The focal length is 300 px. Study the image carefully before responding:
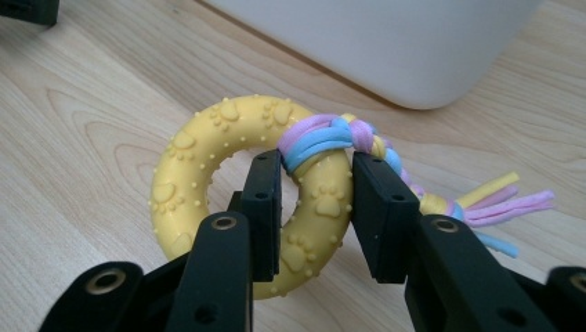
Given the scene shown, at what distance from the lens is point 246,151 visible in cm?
18.0

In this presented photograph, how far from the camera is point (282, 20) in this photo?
0.611 feet

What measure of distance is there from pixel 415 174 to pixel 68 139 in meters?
0.213

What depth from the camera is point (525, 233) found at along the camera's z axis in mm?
154

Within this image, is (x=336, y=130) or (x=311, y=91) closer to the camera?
(x=336, y=130)

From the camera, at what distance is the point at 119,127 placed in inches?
7.49

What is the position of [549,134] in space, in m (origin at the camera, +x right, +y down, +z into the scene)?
(0.153, -0.018, 0.177)

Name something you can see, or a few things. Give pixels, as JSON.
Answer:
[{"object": "rope knot", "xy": [332, 136]}]

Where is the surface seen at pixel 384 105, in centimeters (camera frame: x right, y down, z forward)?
(5.9, -3.8, 19.1)

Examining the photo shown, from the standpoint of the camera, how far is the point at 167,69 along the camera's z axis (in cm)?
21.0

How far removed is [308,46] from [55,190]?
0.570 feet

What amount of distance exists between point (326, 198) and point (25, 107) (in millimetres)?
223

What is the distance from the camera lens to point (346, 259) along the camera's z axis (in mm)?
151

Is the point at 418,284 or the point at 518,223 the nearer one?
the point at 418,284

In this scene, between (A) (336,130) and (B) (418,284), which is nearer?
(B) (418,284)

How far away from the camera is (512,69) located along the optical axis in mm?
199

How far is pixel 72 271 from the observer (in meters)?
0.153

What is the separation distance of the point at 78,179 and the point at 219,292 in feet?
0.554
